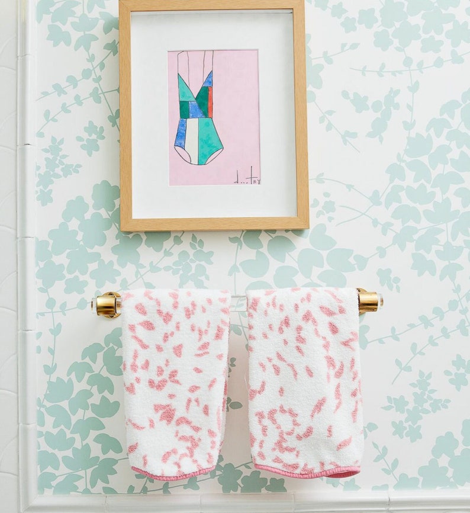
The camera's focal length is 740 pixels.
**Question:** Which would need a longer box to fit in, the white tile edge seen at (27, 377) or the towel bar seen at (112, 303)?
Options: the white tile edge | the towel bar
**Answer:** the towel bar

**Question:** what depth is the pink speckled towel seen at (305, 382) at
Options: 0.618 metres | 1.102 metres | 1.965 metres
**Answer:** 1.102 metres

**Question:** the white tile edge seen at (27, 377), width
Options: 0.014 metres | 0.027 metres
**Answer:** 0.027 metres

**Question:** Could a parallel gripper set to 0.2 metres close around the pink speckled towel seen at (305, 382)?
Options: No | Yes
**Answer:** Yes

